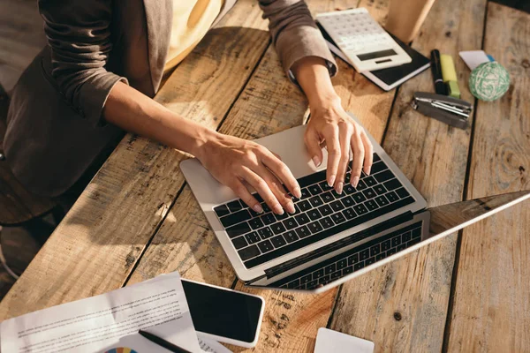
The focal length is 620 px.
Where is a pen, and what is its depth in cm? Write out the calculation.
Pixel: (437, 73)
Edges: (434, 49), (441, 93)
Span in the image = sqrt((441 - 434)**2 + (93 - 49)**2) = 45 px
True span ~ 8.5 cm
Distance = focal length * true span / span in the image = 620 * 8.5 / 45 = 117.1 cm
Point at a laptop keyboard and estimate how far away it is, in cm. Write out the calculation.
Pixel: (311, 214)
Edges: (231, 238), (401, 185)
Span in the image = sqrt((401 - 231)**2 + (238 - 185)**2) = 178 px
True span ~ 27.1 cm
Distance = focal length * true span / span in the image = 620 * 27.1 / 178 = 94.4 cm
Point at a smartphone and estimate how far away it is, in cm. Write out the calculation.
Pixel: (224, 313)
Edges: (184, 291), (259, 331)
Span in the image = sqrt((259 - 184)**2 + (331 - 291)**2) = 85 px
True span ~ 11.8 cm
Distance = focal length * true span / span in the image = 620 * 11.8 / 85 = 86.1 cm
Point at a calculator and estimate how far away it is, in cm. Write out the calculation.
Pixel: (362, 40)
Edges: (320, 13), (400, 64)
Span in the image = sqrt((400 - 320)**2 + (64 - 13)**2) = 95 px
True span ~ 18.4 cm
Distance = focal length * true span / span in the image = 620 * 18.4 / 95 = 120.1 cm
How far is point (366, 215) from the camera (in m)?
0.954
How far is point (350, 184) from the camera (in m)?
0.985
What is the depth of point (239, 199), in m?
0.943
